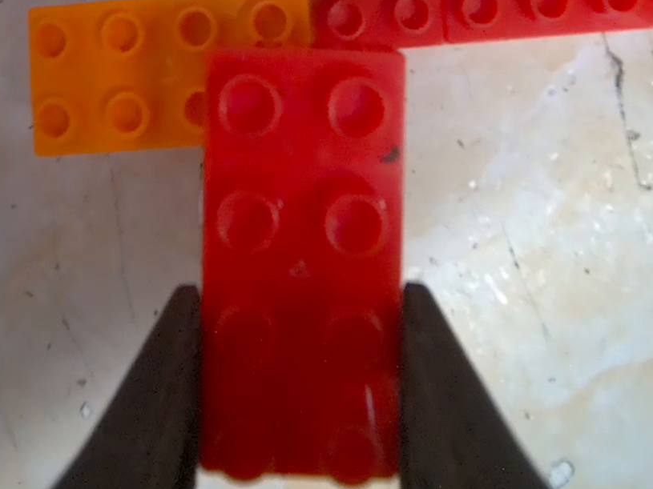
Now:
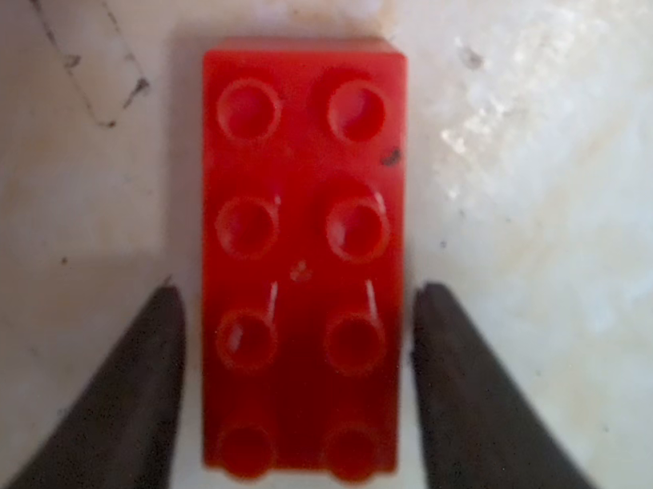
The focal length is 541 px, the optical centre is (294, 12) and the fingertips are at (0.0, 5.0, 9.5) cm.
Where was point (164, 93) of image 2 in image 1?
out of view
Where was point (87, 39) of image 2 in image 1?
[648, 124]
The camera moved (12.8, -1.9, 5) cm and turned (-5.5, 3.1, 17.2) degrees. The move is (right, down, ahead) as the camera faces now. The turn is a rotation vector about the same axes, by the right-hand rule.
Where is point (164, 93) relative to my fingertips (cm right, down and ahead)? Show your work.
Same point in image 1: out of view, so can't triangulate
Estimated depth ≈ 10.2 cm
Right of the camera = (x - centre x) * depth / focal length = (164 - 294) * 10.2 / 541 = -2.5 cm
Down from the camera = (y - centre y) * depth / focal length = (93 - 12) * 10.2 / 541 = 1.5 cm
Offset = (right, down, depth) - fingertips = (-2.5, 1.5, 10.2) - (0.0, 5.0, 9.5) = (-2.5, -3.5, 0.7) cm
Would closing now pinch that exact spot? no
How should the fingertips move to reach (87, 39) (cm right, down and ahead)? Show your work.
Same point in image 1: (648, 124)
Lens distortion: small
Corrected for the turn = (648, 124) rotated by (5.5, -3.1, -17.2) degrees = (615, -32)
Disparity in x = 615 - 87 = 528 px
Pixels from centre = 615 - 294 = 321 px
Depth = (focal length * move right - pixels from centre * move ahead) / disparity = (541 * 12.8 - 321 * 5) / 528 = (6924.8 - 1605) / 528 = 5319.8 / 528 = 10.1 cm
Right of the camera = (x - centre x) * depth / focal length = (87 - 294) * 10.1 / 541 = -3.9 cm
Down from the camera = (y - centre y) * depth / focal length = (39 - 12) * 10.1 / 541 = 0.5 cm
Offset = (right, down, depth) - fingertips = (-3.9, 0.5, 10.1) - (0.0, 5.0, 9.5) = (-3.9, -4.5, 0.6) cm
Would closing now pinch that exact spot? no
